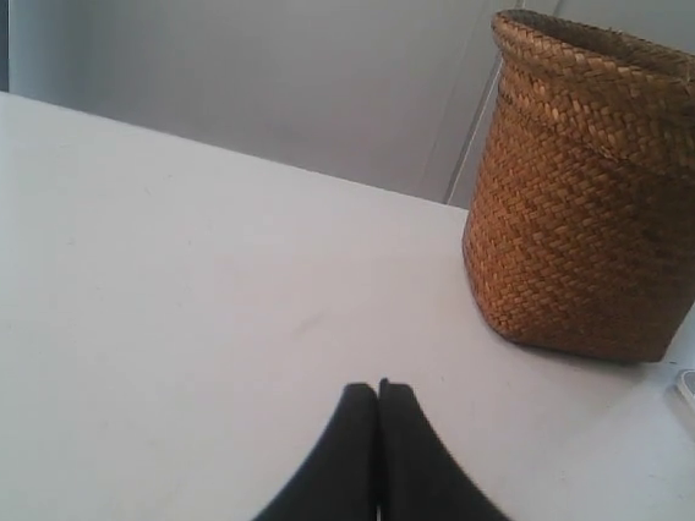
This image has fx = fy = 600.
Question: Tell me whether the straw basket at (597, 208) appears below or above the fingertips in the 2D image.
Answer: Above.

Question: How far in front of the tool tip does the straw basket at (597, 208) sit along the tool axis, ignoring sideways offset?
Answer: ~12.0 inches.

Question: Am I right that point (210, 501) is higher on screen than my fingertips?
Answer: No.

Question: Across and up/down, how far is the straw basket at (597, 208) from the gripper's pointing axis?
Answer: Right 6.2 inches and down 1.5 inches.

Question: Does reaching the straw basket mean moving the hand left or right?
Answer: Right.

